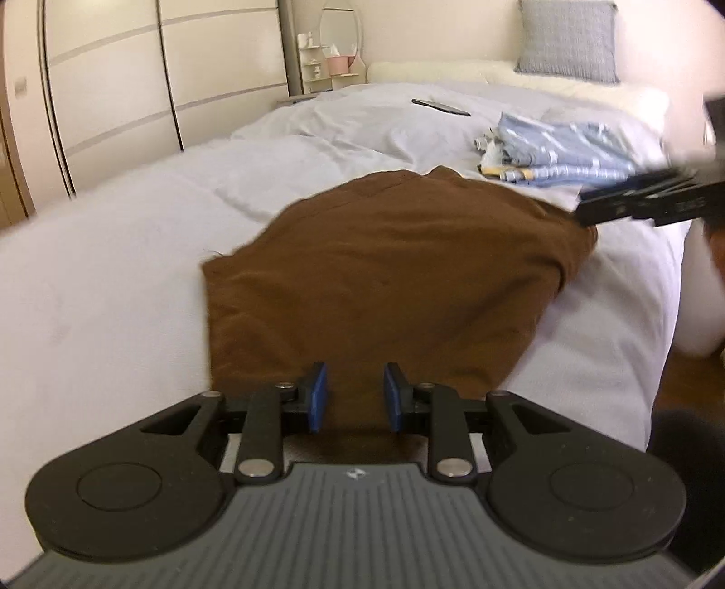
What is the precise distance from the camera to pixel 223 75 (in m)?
1.83

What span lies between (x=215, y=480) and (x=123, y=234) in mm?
545

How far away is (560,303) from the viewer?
18.4cm

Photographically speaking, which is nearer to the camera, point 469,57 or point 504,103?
point 504,103

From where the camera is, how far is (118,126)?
1.52 m

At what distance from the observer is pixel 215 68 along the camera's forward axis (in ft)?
5.78

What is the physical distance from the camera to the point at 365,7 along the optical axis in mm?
1480

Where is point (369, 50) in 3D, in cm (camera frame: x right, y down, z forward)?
(8.9, -146.2, 165.2)

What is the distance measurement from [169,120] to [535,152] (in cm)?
220.5

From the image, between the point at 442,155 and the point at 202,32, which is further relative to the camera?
the point at 202,32

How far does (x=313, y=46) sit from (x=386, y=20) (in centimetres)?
69.2

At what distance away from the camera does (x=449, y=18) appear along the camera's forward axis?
1.19 metres

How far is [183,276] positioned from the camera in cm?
31.5

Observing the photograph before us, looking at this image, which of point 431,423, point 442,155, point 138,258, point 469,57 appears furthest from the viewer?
point 469,57

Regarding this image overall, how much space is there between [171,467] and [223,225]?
425 millimetres

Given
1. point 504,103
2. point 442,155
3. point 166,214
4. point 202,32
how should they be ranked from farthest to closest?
1. point 202,32
2. point 504,103
3. point 442,155
4. point 166,214

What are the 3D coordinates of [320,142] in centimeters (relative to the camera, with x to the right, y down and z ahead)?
(-8.2, -34.1, 71.9)

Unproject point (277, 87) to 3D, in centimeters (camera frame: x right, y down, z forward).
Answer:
(-58.9, -152.9, 212.7)

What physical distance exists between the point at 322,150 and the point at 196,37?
1923 mm

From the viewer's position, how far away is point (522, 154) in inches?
17.09

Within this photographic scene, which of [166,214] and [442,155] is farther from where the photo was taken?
[442,155]

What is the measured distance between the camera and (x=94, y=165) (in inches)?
59.68

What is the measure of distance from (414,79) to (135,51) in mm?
1764
